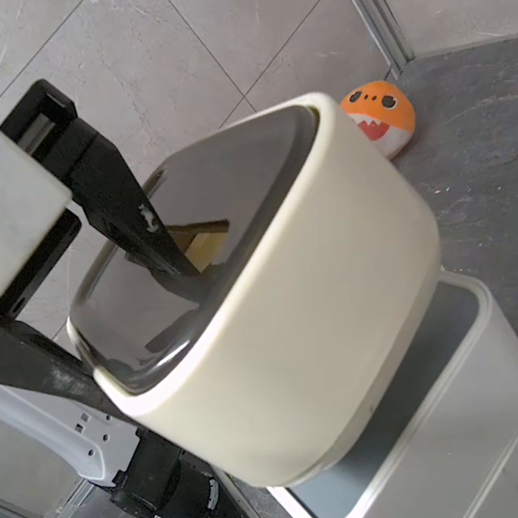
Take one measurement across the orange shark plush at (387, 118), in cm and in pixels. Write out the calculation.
Actual span ≈ 10.0 cm
Edges: (361, 87), (407, 141)
Span in pixels = √((407 - 361)² + (141 - 87)²) = 71 px
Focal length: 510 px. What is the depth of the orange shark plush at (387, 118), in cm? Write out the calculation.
Distance = focal length × actual span / span in pixels = 510 × 10.0 / 71 = 71.8 cm
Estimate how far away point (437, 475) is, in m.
0.212
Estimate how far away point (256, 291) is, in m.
0.138
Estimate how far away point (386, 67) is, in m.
0.966
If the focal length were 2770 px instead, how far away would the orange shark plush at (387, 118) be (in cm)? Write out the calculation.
Distance = focal length × actual span / span in pixels = 2770 × 10.0 / 71 = 390.1 cm
